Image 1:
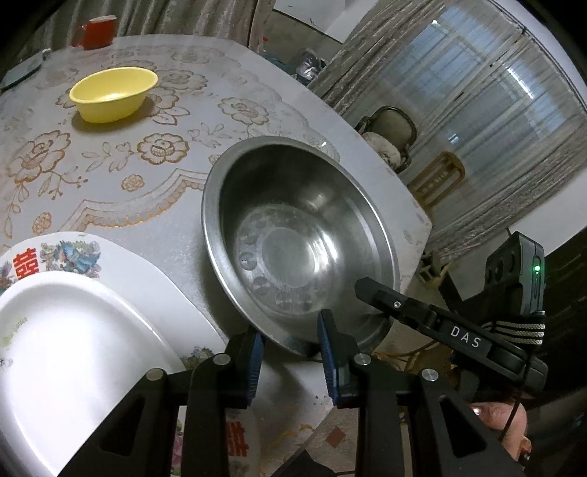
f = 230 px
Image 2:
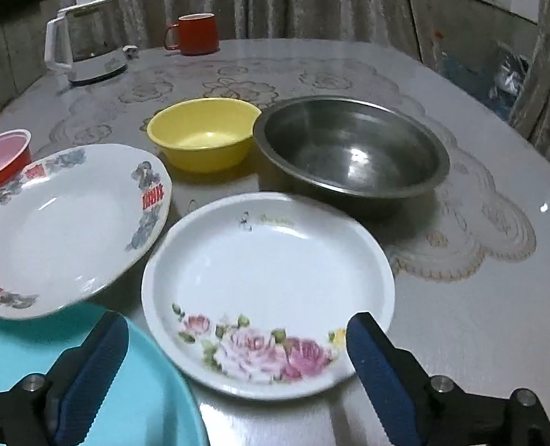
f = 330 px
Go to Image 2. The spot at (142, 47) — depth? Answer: Around 65.2 inches
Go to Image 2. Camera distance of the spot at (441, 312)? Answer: Around 8.2 inches
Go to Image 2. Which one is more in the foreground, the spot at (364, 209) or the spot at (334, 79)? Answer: The spot at (364, 209)
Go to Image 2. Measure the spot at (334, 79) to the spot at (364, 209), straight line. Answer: Around 16.3 inches
